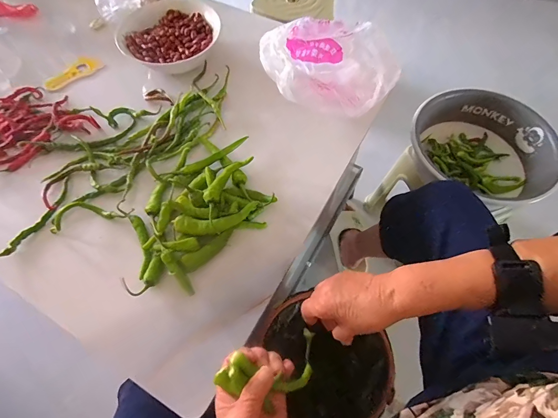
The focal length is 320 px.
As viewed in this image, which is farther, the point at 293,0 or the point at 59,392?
the point at 293,0

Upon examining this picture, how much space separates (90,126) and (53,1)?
1.879ft

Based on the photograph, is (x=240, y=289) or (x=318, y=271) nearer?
(x=240, y=289)

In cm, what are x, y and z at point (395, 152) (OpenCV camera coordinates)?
(49.1, -23.9, 133.8)

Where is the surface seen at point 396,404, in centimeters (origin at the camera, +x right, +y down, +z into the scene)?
(28.6, 47.7, 77.7)

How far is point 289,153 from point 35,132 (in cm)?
43.9

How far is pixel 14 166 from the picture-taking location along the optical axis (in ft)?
1.769

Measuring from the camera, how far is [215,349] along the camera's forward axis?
0.401 meters

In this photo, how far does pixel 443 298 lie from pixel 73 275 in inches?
17.98

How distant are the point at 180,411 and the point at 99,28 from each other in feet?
2.596

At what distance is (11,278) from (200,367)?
295 mm

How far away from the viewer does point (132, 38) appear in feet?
1.984

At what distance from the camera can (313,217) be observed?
489 millimetres

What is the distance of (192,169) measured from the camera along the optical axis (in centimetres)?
50.5

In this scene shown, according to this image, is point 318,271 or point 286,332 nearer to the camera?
point 286,332

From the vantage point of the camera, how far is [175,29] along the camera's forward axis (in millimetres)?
628

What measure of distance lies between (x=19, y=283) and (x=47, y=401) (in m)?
0.670

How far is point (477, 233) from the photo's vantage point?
54.8cm

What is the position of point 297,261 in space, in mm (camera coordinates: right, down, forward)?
(46, 133, 805)

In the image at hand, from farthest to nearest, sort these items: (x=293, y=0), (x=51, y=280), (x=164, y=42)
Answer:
(x=293, y=0), (x=164, y=42), (x=51, y=280)

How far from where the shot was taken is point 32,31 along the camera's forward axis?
0.838m

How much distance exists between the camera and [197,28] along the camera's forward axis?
2.069ft

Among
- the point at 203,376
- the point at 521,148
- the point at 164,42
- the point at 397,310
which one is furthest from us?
the point at 521,148
